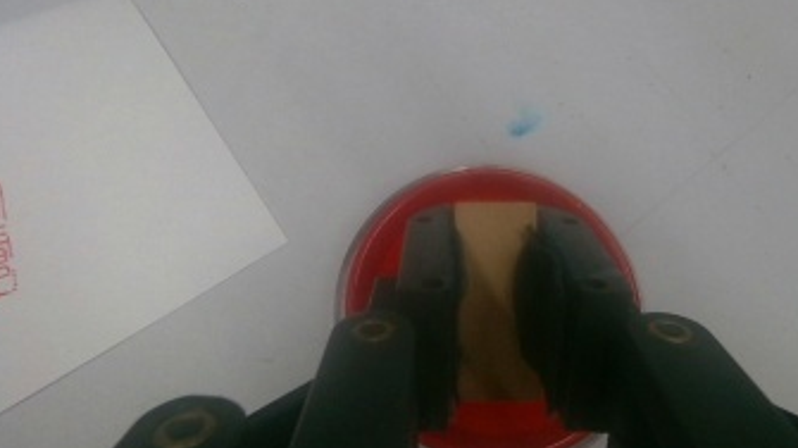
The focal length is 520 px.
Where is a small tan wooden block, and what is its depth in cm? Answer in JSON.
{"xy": [496, 377], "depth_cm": 9.4}
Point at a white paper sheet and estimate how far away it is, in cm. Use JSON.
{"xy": [108, 213], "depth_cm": 14.2}
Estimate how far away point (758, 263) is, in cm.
16.0
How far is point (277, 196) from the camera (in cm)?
14.9
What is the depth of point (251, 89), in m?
0.159
